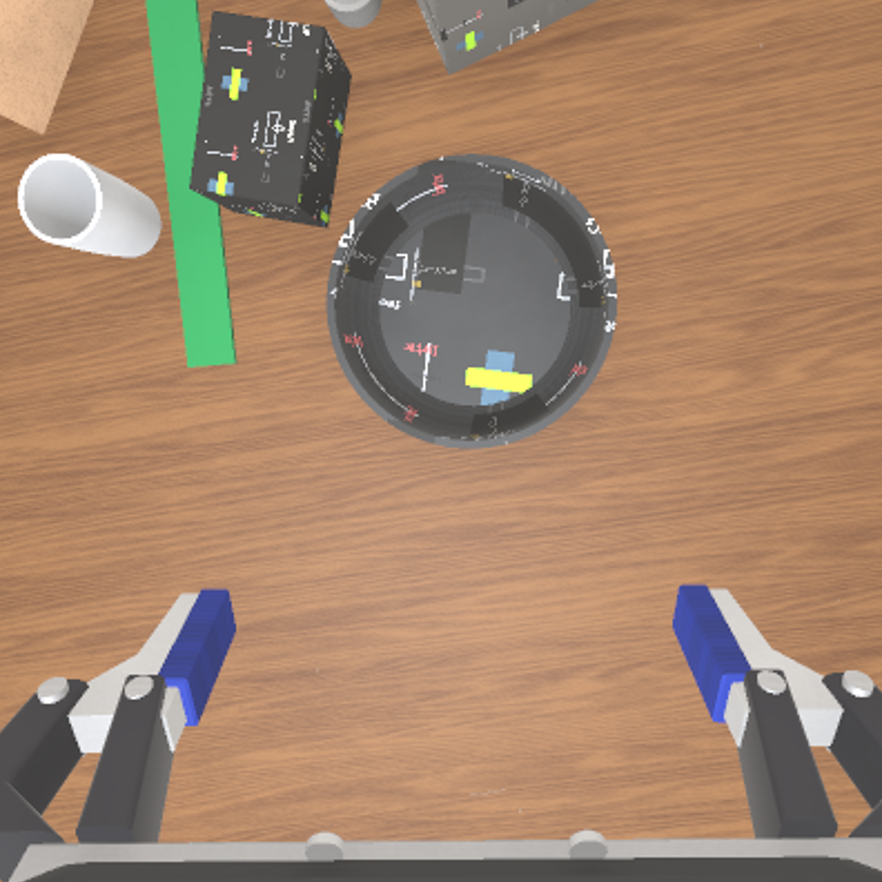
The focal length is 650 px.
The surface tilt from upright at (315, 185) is 0 degrees.
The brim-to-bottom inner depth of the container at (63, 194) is 6 centimeters.
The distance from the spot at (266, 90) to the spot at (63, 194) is 13 centimeters.
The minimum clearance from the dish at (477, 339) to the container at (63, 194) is 12 centimeters.
